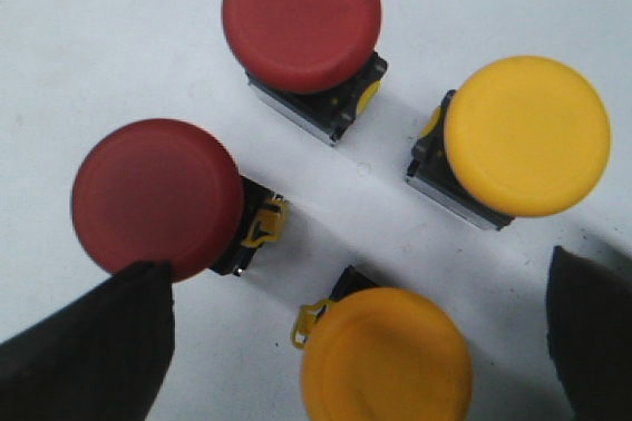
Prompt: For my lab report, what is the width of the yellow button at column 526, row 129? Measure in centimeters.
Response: 4cm.

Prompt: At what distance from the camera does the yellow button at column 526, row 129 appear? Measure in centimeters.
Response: 13cm.

